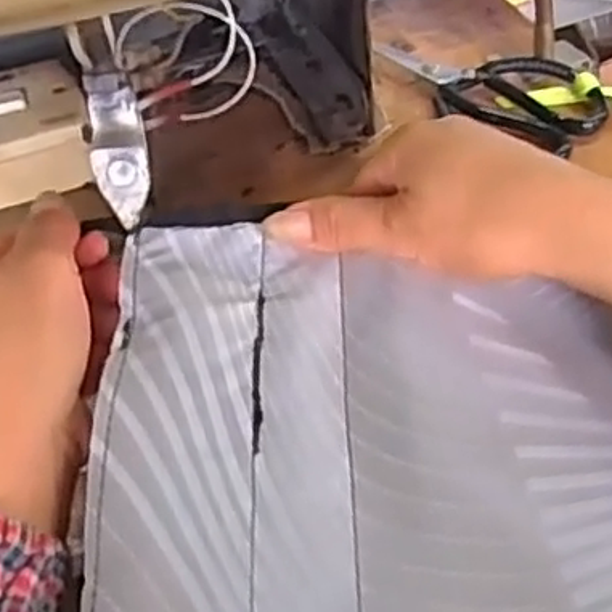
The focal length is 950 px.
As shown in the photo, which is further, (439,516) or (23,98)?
(23,98)

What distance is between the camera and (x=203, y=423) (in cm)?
33.1

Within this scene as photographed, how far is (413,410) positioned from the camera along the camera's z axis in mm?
331

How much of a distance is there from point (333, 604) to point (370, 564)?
16 mm

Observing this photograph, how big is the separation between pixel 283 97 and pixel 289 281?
0.945 feet

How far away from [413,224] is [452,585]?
0.14 m

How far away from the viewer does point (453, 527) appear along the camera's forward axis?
0.982ft

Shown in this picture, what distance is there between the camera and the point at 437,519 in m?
0.30

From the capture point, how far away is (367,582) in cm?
29.5

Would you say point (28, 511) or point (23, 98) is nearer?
point (28, 511)

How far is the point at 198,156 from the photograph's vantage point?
1.964 feet

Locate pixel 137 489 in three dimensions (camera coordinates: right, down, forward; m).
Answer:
(-0.053, 0.058, 0.317)

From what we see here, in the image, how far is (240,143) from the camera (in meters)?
0.61

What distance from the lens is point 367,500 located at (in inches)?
12.30

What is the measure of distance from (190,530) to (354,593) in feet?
0.18

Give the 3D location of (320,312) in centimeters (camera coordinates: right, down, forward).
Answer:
(0.6, 0.2, 36.9)

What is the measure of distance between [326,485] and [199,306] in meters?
0.09

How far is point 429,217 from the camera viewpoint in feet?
1.18

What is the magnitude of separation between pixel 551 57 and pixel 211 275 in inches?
13.90

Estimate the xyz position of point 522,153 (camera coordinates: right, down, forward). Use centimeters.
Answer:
(8.0, -5.6, 33.8)
